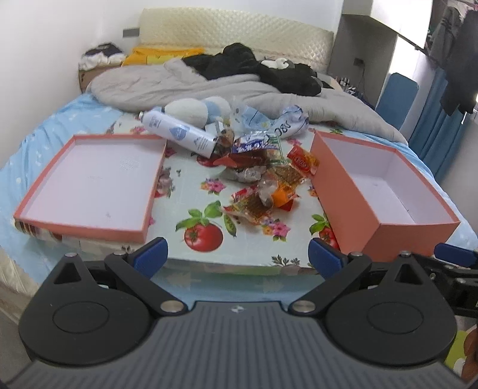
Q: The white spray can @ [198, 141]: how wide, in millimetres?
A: About 57 millimetres.
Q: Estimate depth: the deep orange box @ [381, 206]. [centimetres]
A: About 52 centimetres.
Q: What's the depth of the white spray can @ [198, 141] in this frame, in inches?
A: About 21 inches.
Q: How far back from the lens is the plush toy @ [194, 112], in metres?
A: About 0.59 metres.
